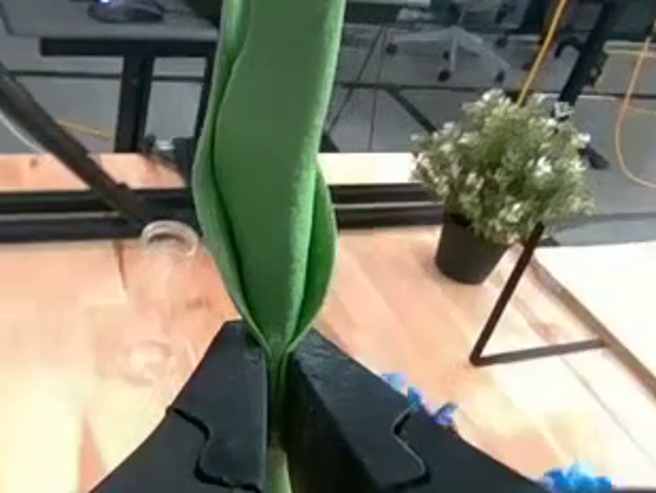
The range from the camera to the surface at x=612, y=179 is 3.17 m.
Between the surface at x=506, y=338 and the surface at x=183, y=120, the object deeper in the scene is the surface at x=183, y=120.
The distance between the lens and the surface at x=523, y=13 is 4.03 m.
The distance from the camera to the surface at x=41, y=207 is 0.73 m.
Comparing the surface at x=582, y=45 and the surface at x=468, y=26, the smaller distance from the camera belongs to the surface at x=582, y=45.
The Euclidean distance from the surface at x=41, y=207 to the surface at x=468, y=26 measures 3.63 m.
